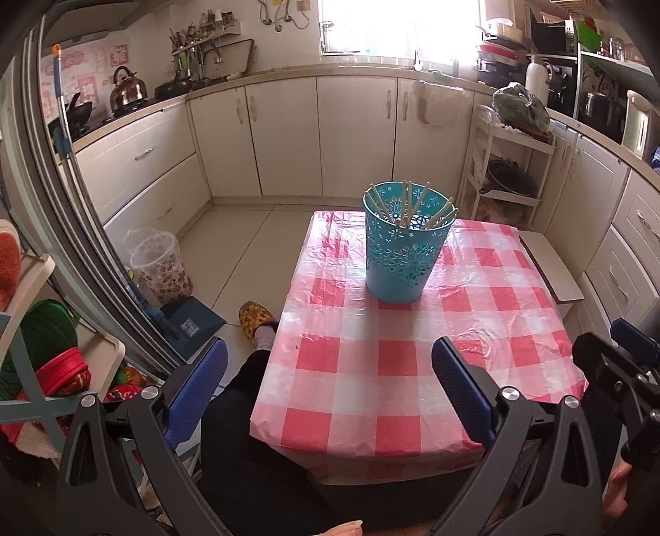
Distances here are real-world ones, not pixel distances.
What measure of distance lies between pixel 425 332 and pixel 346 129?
1.055m

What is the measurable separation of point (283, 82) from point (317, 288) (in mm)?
1069

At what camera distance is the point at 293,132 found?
113.3 cm

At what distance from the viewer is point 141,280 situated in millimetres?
768

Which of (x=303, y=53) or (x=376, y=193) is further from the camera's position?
(x=303, y=53)

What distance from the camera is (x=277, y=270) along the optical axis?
1094 mm

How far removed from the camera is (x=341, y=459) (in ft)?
0.778

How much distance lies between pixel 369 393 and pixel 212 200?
5.153ft

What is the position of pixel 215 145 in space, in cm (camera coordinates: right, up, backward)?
(-63.7, 69.3, -121.9)

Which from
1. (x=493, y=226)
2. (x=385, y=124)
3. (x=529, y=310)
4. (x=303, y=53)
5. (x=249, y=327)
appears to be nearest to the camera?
(x=529, y=310)

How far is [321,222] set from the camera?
55.6 cm

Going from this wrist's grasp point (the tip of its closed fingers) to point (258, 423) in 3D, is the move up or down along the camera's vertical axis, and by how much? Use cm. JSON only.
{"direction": "down", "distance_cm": 15.2}

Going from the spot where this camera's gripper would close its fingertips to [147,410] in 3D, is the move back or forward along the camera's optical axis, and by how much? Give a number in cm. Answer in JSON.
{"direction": "back", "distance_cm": 7.5}

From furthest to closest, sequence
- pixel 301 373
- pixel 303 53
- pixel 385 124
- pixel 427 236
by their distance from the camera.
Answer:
pixel 303 53 → pixel 385 124 → pixel 301 373 → pixel 427 236

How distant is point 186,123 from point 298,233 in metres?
0.918

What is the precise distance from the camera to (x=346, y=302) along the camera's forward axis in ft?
1.324

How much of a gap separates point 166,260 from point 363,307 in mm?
777

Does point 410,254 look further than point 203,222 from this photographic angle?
No

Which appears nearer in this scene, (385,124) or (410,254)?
(410,254)

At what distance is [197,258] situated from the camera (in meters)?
1.163

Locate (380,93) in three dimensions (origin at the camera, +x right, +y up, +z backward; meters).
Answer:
(0.235, 0.786, -0.930)

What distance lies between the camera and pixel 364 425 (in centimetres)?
25.7

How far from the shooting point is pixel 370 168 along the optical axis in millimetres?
1212

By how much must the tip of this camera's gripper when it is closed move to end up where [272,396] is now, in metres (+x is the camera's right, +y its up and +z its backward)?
(-0.070, -0.127, -0.153)

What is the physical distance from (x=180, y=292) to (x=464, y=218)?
1354 millimetres

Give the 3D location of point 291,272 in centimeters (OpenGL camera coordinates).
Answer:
(-15.8, -2.1, -108.3)

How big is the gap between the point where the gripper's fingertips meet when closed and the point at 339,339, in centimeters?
23.2
